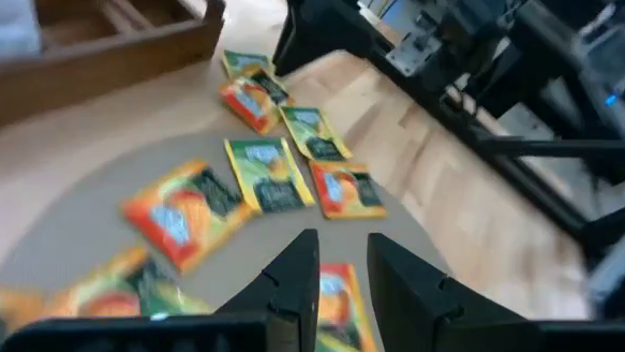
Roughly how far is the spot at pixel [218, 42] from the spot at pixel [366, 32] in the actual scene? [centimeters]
~19.3 cm
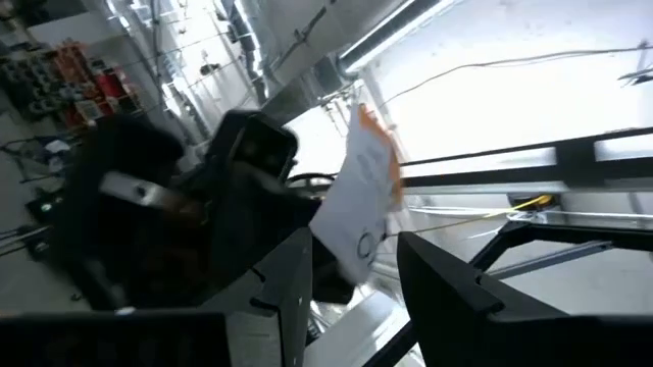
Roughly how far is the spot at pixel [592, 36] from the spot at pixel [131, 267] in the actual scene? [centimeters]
~225.8 cm
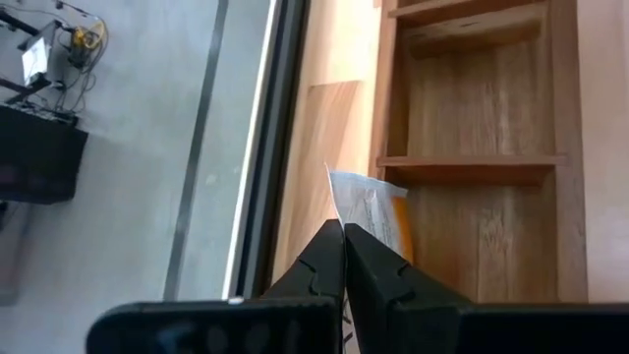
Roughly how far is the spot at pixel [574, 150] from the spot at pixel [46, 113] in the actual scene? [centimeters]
~291.6 cm
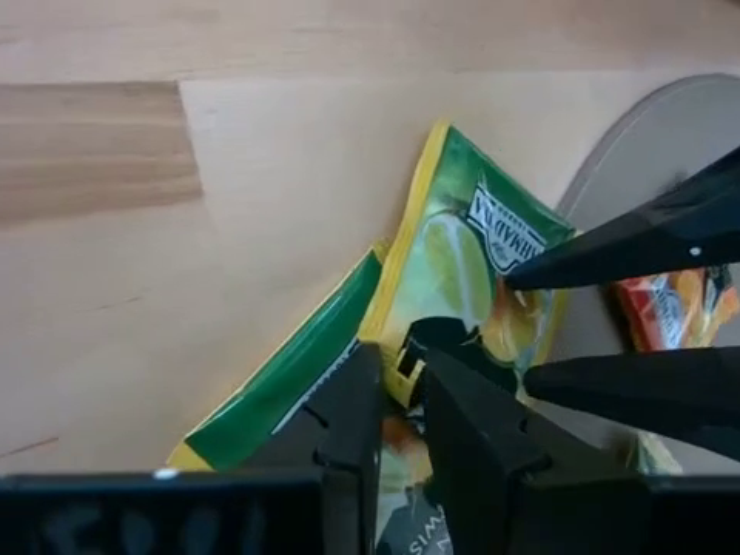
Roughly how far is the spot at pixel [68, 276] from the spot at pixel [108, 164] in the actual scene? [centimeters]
~2.0 cm
